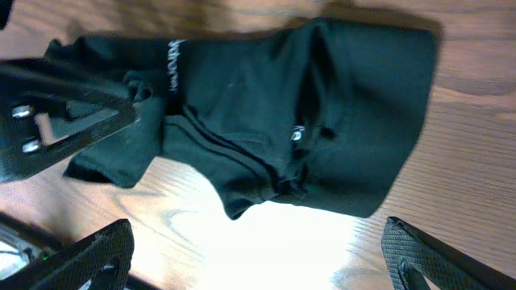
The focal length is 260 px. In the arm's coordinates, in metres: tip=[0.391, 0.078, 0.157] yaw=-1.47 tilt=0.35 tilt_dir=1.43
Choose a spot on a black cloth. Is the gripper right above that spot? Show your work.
Black cloth: at (326, 83)
Where the gripper would land: (312, 133)
Gap right in the picture: about 0.006 m
Gap up in the picture: about 0.041 m
Picture right, in the arm's axes = (cos(yaw), sin(yaw)) = (cos(-1.47), sin(-1.47)) = (0.101, -0.995)
Picture up, in the arm's axes = (-sin(yaw), cos(yaw)) = (0.995, 0.101)
Move = gap right * picture right + gap up * picture up = 0.006 * (0.101, -0.995) + 0.041 * (0.995, 0.101) = (0.041, -0.002) m
New position = tip + move = (0.391, 0.078) + (0.041, -0.002) = (0.432, 0.076) m
Length of the move = sqrt(0.041^2 + (-0.002)^2) = 0.041 m
Lined up (within 0.02 m)? 0.041 >= 0.02, so no
